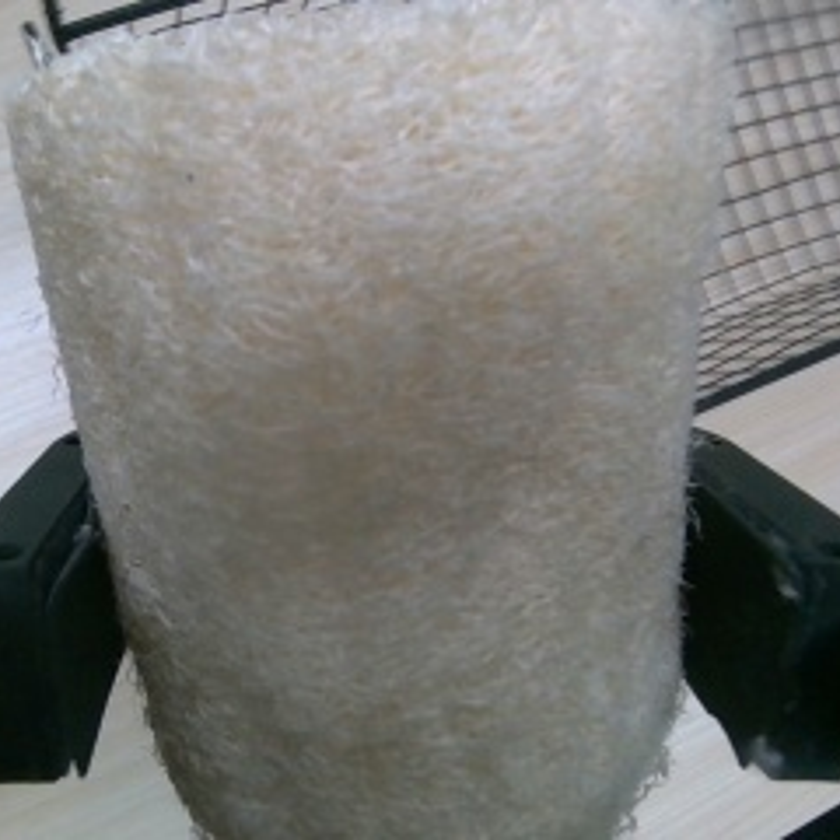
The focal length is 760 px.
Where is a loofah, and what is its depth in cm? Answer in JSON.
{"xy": [365, 404], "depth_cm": 5.6}
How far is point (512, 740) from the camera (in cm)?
6.7
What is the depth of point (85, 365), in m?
0.062
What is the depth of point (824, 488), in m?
0.310
